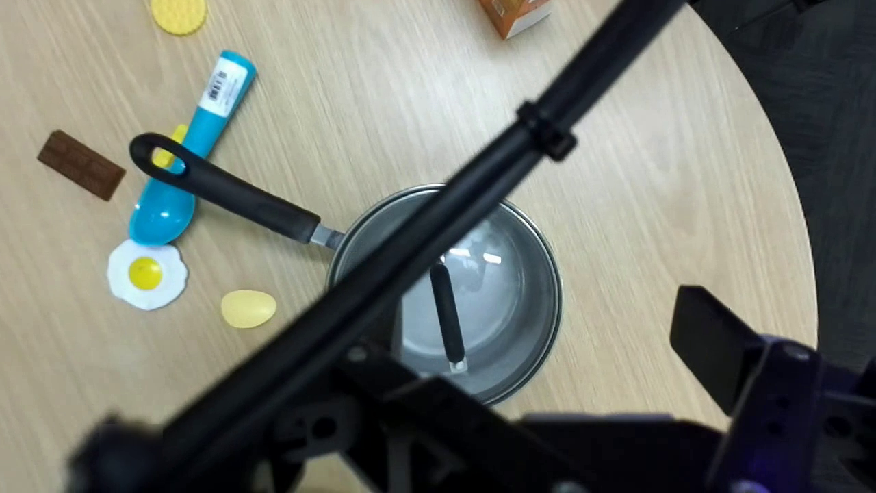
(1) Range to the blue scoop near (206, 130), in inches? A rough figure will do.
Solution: The blue scoop near (206, 130) sits about 17 in away.
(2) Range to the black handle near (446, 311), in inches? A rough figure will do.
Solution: The black handle near (446, 311) sits about 13 in away.
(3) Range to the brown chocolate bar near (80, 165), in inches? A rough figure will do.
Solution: The brown chocolate bar near (80, 165) sits about 17 in away.
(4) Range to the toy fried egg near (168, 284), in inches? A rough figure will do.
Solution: The toy fried egg near (168, 284) sits about 18 in away.
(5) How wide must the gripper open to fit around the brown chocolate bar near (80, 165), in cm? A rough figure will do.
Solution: The brown chocolate bar near (80, 165): about 3 cm.
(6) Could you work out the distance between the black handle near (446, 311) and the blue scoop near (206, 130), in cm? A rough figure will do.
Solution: They're about 26 cm apart.
